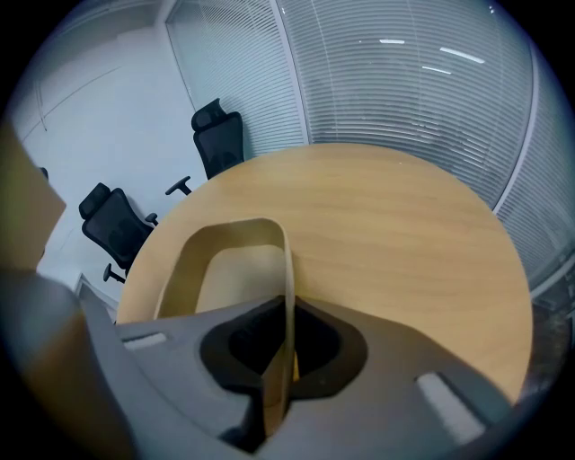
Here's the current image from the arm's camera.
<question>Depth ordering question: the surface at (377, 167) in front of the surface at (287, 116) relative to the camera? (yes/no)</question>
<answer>yes</answer>
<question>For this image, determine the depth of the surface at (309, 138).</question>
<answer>693 mm</answer>
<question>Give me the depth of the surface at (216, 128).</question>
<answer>831 mm</answer>
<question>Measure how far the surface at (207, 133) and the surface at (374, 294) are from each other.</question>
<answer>1344 mm</answer>
